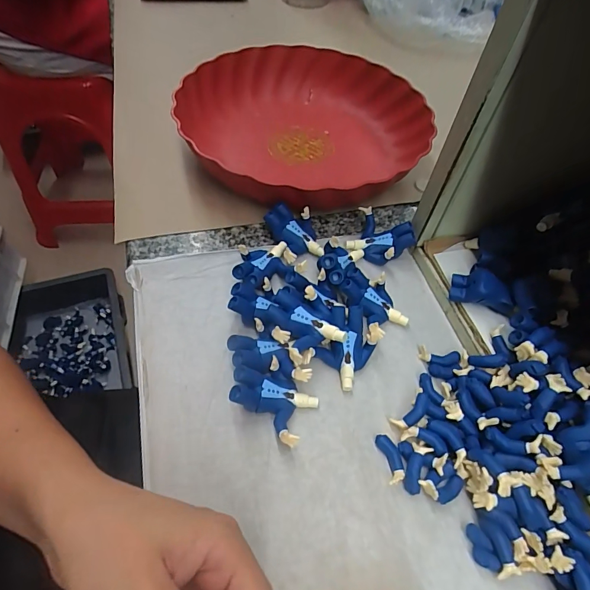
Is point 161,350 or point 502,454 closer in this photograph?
point 502,454

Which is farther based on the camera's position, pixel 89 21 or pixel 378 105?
pixel 89 21

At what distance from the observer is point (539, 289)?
27.3cm

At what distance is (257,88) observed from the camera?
45.4cm

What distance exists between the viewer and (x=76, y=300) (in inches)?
43.39

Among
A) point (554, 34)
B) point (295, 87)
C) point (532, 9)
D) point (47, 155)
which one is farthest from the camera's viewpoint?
point (47, 155)

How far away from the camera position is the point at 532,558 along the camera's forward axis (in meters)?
0.209

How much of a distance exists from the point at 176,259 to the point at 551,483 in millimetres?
288

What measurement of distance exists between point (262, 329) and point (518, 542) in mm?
189

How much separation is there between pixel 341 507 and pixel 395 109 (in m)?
0.389

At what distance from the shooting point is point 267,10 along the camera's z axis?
2.124ft

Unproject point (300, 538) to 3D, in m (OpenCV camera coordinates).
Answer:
(0.003, 0.134, 0.218)

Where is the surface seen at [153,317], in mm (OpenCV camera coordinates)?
(-103, 17, 290)

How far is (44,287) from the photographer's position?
104.1cm

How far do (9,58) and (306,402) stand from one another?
3.509ft

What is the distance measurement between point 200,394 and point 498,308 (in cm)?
22.1

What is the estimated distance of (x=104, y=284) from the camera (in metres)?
1.076

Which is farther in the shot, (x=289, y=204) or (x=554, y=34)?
(x=289, y=204)

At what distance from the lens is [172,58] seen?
2.426 feet

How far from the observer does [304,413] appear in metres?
0.259

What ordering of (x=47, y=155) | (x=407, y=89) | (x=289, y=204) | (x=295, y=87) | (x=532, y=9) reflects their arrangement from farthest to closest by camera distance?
(x=47, y=155) → (x=295, y=87) → (x=407, y=89) → (x=289, y=204) → (x=532, y=9)

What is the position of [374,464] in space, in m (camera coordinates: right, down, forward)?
(0.049, 0.105, 0.244)

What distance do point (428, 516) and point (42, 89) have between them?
3.822ft
